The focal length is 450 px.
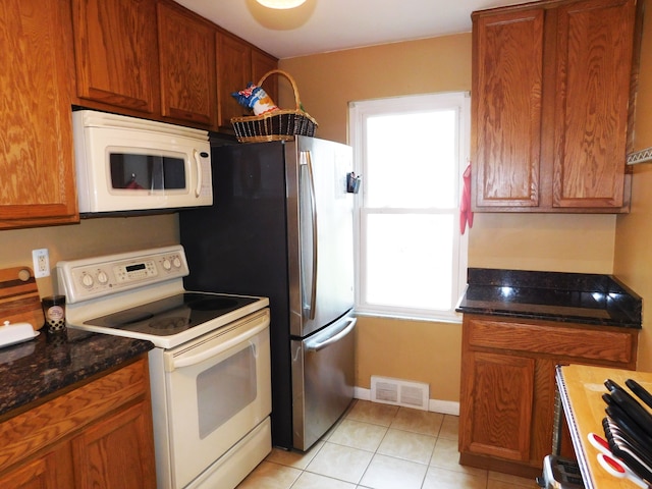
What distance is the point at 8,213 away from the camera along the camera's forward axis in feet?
4.99

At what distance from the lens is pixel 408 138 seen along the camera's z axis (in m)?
2.88

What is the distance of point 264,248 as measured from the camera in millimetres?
2367

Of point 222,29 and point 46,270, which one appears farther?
point 222,29

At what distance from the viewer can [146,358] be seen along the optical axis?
172 centimetres

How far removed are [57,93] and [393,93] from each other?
190cm

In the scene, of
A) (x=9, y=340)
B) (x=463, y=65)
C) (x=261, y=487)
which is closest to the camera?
(x=9, y=340)

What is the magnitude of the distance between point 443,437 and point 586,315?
43.6 inches

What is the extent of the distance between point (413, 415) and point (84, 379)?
81.8 inches

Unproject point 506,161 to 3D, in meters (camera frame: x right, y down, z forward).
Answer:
(0.94, -0.43, 2.32)

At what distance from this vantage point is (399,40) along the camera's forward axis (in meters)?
2.77

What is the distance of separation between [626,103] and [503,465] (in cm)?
187

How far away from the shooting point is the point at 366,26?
2.55m

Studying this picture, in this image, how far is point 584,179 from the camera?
221cm

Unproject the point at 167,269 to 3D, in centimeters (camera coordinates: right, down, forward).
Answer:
(-85, 13, 240)

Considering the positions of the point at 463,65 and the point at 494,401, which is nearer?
the point at 494,401

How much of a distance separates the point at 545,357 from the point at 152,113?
7.07 ft

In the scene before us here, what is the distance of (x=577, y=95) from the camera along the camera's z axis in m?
2.19

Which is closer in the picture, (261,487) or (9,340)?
(9,340)

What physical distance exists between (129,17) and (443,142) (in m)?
1.83

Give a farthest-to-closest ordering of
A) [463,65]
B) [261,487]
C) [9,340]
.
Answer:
[463,65] → [261,487] → [9,340]

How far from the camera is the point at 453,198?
9.23 feet

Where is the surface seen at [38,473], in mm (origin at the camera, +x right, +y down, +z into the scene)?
(-854, 679, 1328)
